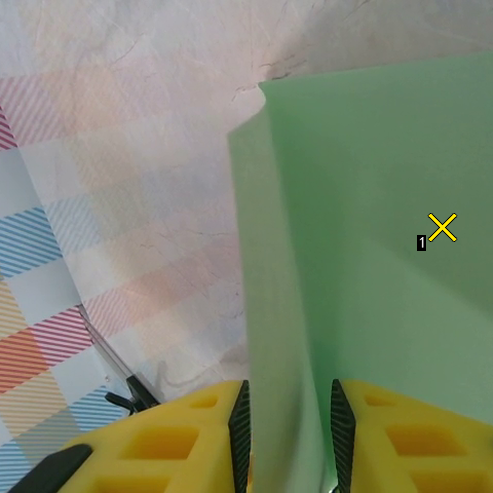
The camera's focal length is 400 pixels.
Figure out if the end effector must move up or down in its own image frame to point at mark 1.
up
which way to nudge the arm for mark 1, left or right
right
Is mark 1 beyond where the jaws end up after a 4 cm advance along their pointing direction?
nope
